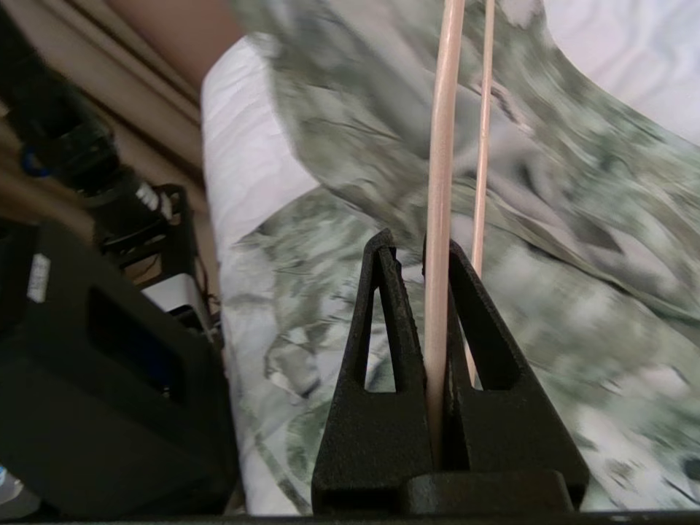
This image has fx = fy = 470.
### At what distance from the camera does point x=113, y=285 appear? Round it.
42 centimetres

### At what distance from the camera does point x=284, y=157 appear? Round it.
65 centimetres

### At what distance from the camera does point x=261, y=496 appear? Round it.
42 centimetres

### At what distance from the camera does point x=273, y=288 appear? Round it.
51 centimetres

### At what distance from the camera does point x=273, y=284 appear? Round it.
51 centimetres

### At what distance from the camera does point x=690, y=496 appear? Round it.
23 centimetres

